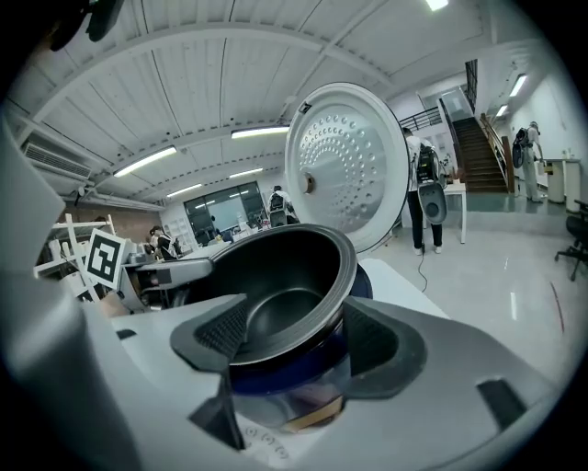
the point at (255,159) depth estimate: 437.1 centimetres.
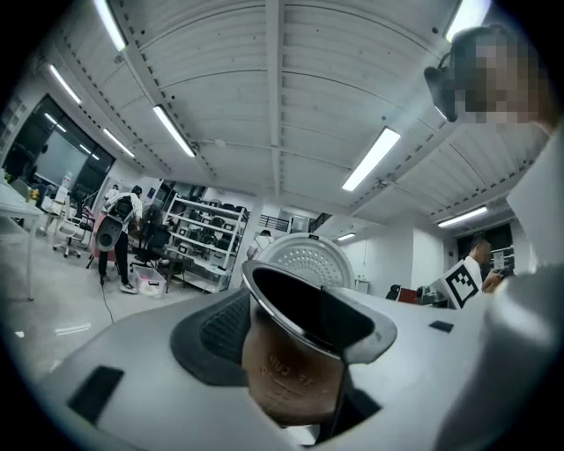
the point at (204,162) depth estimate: 277.8 centimetres.
